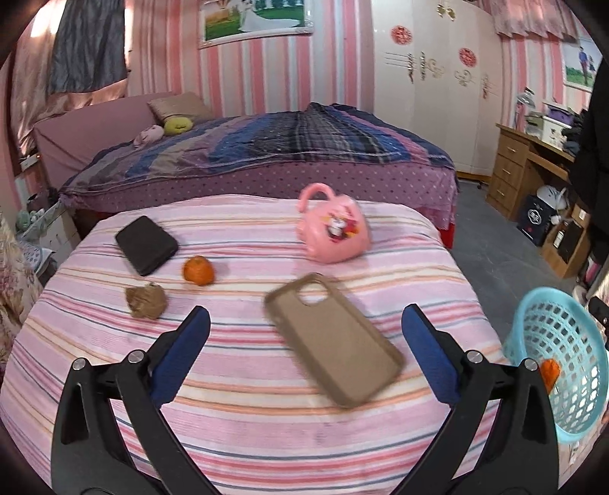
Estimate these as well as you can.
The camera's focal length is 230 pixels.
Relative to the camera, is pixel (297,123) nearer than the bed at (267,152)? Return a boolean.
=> False
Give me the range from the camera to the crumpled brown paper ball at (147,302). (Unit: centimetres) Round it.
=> Roughly 21 centimetres from the viewpoint.
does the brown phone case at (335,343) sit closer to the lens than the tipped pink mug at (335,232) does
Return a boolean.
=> True
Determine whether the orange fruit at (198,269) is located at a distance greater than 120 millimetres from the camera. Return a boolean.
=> True
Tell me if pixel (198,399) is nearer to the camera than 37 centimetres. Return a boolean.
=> True
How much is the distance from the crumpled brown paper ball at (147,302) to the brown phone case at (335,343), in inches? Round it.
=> approx 8 inches
